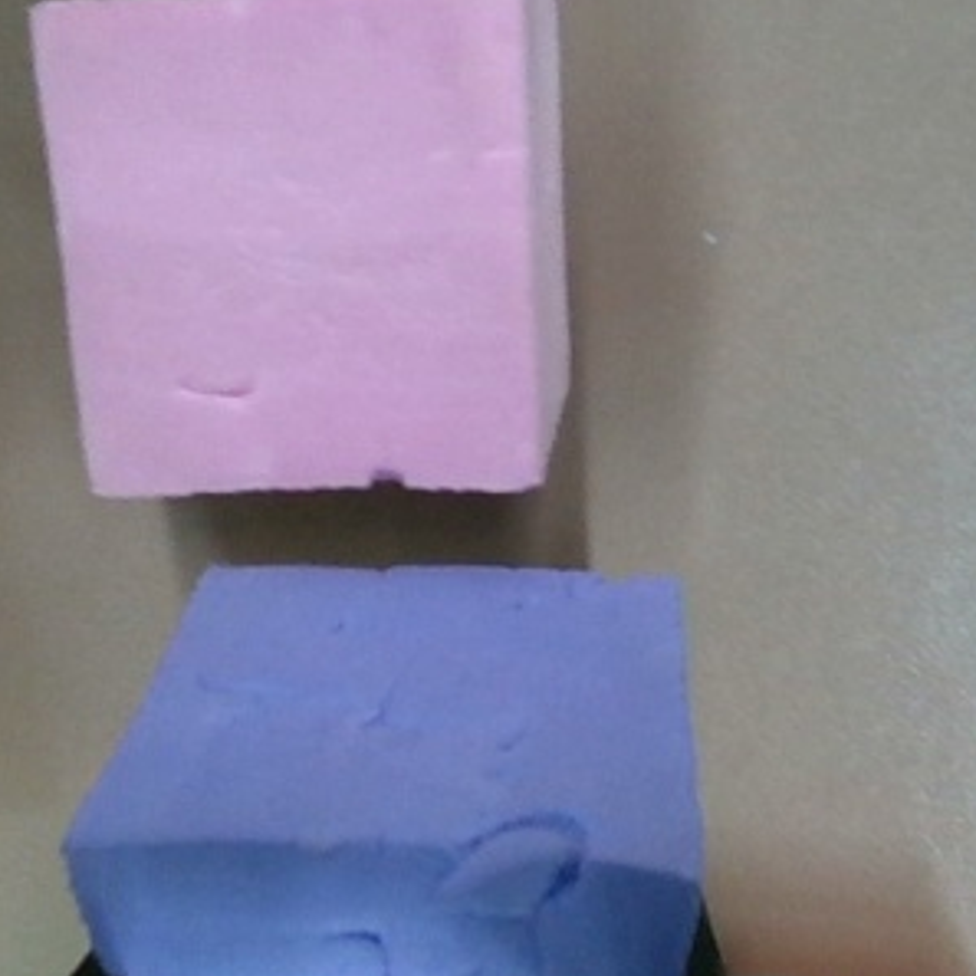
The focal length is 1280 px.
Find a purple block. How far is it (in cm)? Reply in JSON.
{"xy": [382, 849], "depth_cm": 11.9}
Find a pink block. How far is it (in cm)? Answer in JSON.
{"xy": [310, 175], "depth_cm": 15.3}
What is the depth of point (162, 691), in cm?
14.2
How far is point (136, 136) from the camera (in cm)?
15.5
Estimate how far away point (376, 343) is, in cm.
15.7
